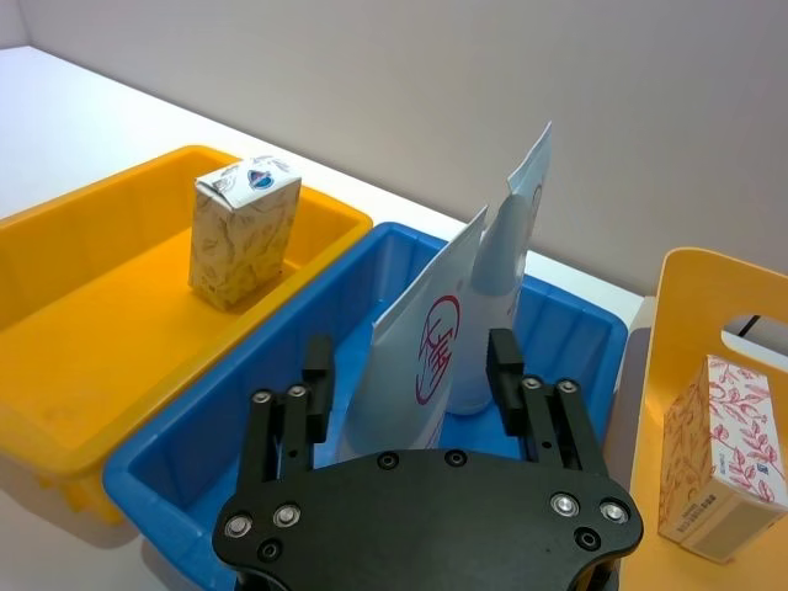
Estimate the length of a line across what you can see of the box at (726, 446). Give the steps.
Real span: about 11.1 cm
Opposite edges: (720, 562), (732, 364)
Apparent span = sqrt((732 - 720)^2 + (562 - 364)^2) = 198 px
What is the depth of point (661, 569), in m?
0.257
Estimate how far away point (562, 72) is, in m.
0.383
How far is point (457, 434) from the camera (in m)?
0.301
